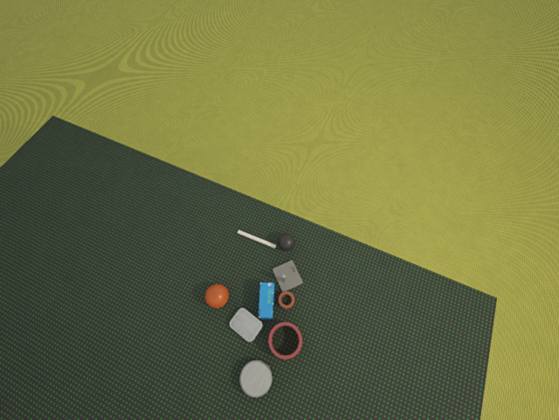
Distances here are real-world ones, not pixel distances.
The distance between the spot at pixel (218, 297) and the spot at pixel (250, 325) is 13 centimeters.
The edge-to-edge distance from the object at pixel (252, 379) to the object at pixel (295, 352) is 3 centimeters.
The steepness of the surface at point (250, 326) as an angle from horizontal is 0 degrees.
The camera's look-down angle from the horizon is 65 degrees.
